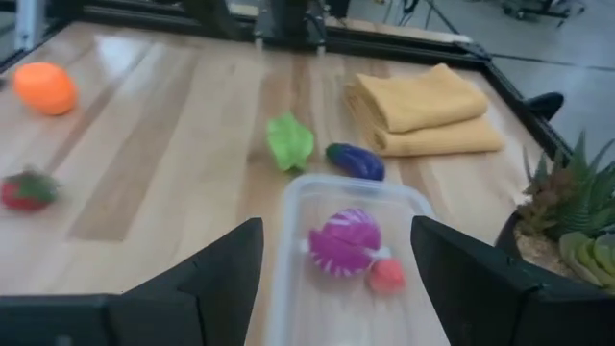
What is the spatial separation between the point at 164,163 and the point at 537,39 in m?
4.16

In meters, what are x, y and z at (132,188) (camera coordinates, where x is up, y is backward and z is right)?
(-0.013, -0.297, -0.168)

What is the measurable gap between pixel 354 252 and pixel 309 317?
0.06m

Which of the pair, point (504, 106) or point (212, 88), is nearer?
point (212, 88)

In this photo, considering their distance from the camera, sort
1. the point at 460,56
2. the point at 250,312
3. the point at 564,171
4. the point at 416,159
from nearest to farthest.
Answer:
the point at 250,312, the point at 564,171, the point at 416,159, the point at 460,56

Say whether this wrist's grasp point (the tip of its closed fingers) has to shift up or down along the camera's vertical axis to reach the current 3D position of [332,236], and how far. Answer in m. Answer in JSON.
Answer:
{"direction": "down", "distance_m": 0.029}

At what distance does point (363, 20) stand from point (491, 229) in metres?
0.51

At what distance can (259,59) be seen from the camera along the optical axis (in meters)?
0.51

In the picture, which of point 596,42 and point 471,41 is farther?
point 596,42

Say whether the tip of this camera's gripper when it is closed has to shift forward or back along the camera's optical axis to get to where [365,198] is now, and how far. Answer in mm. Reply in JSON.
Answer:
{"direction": "forward", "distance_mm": 165}

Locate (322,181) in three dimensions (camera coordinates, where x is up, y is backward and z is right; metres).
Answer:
(-0.005, -0.267, 0.012)

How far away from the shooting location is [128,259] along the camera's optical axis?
249mm

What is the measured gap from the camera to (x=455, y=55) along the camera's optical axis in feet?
1.91

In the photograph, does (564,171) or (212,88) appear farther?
(212,88)

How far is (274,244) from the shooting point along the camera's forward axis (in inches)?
10.88

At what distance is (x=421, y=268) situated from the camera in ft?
0.32

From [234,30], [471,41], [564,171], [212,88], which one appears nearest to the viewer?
[564,171]

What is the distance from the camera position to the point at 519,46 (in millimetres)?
3061

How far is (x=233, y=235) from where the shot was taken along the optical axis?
0.09m

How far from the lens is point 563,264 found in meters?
0.23

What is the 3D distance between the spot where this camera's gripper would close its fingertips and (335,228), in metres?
0.14

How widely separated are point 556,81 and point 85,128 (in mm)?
3399

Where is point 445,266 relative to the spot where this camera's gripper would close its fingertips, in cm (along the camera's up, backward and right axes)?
(-0.6, 2.5, 2.6)

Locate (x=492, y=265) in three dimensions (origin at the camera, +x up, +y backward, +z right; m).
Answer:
(-0.020, -0.069, 0.041)

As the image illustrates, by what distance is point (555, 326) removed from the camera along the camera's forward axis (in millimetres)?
51

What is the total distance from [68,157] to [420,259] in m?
0.35

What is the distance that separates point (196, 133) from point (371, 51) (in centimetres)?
36.1
